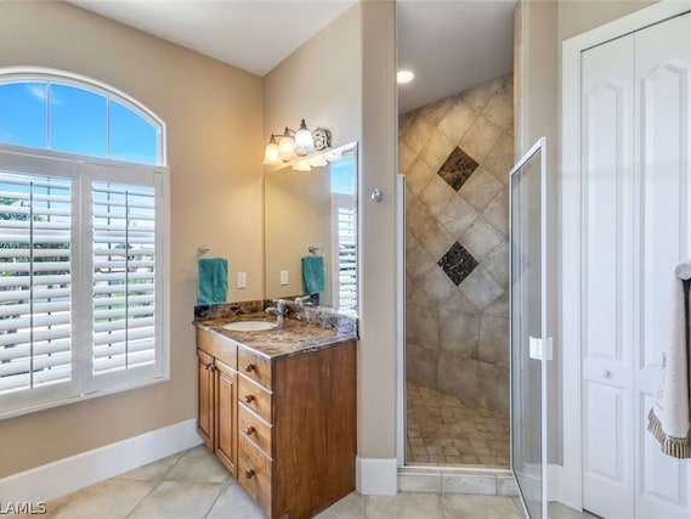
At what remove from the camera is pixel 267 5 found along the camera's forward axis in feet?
6.63

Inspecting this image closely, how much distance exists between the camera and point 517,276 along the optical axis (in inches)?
74.7

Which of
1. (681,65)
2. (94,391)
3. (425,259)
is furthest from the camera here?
(425,259)

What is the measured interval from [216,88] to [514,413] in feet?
10.2

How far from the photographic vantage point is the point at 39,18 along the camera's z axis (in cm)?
189

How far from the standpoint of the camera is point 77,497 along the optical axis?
1929 millimetres

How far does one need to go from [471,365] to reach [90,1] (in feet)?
12.4

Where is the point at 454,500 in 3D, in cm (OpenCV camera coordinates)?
(63, 139, 188)

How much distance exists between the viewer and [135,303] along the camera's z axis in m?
2.18

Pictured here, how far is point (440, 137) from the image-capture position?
313 centimetres

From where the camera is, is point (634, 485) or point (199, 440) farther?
point (199, 440)

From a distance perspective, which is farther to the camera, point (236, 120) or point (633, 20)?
point (236, 120)

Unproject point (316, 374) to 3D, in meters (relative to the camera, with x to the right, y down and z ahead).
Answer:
(-0.16, 0.63, 1.78)

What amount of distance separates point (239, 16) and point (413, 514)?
3.15 meters

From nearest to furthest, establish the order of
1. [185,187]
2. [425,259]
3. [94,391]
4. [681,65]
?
[681,65] → [94,391] → [185,187] → [425,259]

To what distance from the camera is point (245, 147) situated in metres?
2.73

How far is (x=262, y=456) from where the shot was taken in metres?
1.69

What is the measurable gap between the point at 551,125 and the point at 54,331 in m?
3.07

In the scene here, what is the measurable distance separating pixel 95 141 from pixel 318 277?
5.50 feet

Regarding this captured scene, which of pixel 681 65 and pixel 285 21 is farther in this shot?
pixel 285 21

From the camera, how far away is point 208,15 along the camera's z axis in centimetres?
210

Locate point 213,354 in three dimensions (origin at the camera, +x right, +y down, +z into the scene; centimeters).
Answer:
(-89, 64, 222)

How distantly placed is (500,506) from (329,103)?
2671mm
